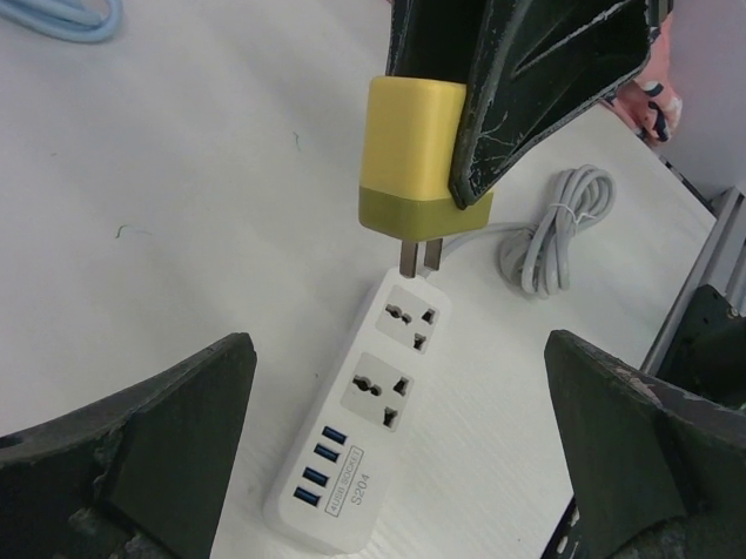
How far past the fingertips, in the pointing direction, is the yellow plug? Approx. 1 inch.
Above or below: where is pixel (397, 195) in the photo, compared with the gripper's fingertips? In the photo, pixel (397, 195) is above the gripper's fingertips.
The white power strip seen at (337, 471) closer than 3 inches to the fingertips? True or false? False.
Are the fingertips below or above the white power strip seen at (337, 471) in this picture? In the picture, the fingertips are above the white power strip seen at (337, 471).
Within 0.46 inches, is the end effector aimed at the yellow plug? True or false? False.
